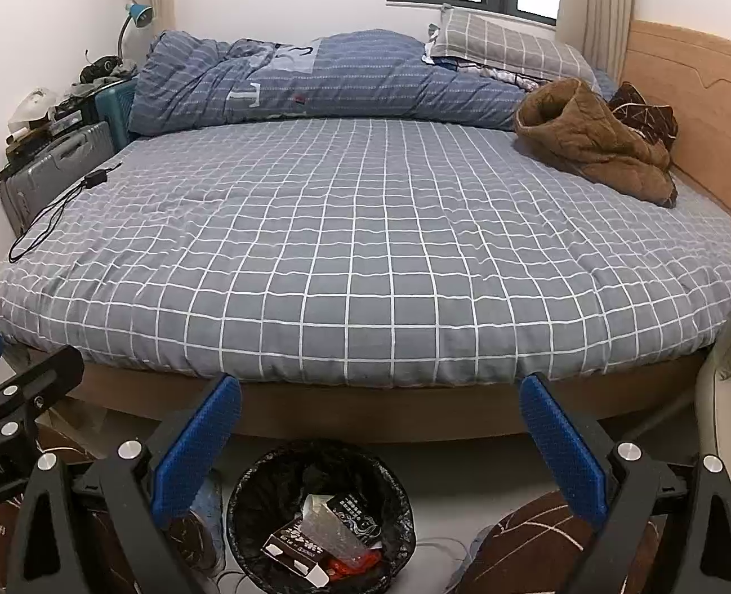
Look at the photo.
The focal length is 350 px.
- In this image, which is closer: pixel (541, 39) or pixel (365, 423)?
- pixel (365, 423)
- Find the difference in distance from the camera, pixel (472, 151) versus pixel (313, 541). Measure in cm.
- 33.1 cm
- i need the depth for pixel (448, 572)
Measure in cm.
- 54.4 cm
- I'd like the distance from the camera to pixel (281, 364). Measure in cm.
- 37.7 cm
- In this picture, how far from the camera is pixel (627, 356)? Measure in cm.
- 36.5 cm
